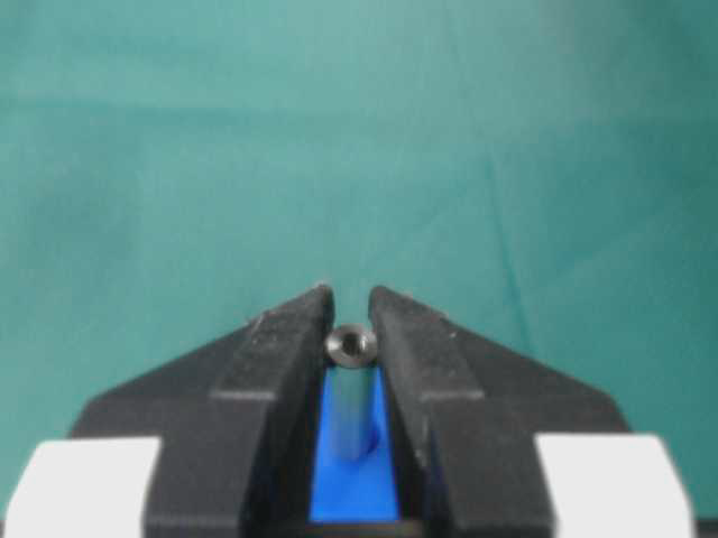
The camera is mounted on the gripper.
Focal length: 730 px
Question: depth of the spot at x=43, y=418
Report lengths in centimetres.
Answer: Close to 23.5 cm.

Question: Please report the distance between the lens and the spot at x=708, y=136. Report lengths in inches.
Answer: 14.1 in.

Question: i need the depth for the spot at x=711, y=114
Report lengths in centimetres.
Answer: Somewhere near 36.9 cm.

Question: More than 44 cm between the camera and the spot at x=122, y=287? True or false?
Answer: false

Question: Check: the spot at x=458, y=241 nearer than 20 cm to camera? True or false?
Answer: false

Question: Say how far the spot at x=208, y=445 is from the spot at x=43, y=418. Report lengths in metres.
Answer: Around 0.184 m, point to point.

